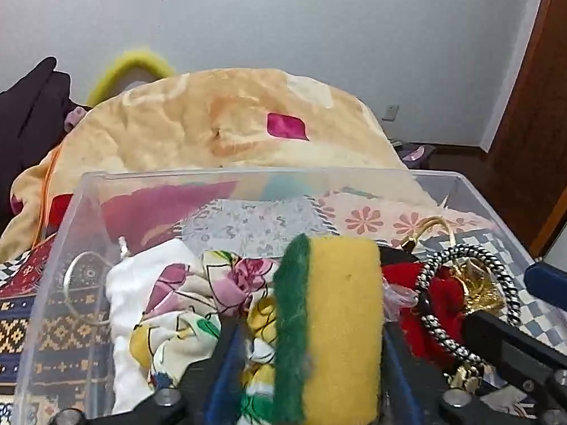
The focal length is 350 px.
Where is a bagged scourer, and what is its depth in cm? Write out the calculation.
Pixel: (326, 278)
Opposite edges: (277, 332), (380, 334)
Apparent size = √((380 − 277)² + (334 − 332)²) = 103 px
True size ≈ 3.3 cm
Depth = focal length × true size ÷ apparent size = 350 × 3.3 ÷ 103 = 11.2 cm
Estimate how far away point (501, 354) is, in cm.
10.5
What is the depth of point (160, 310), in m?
0.12
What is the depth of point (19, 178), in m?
0.45
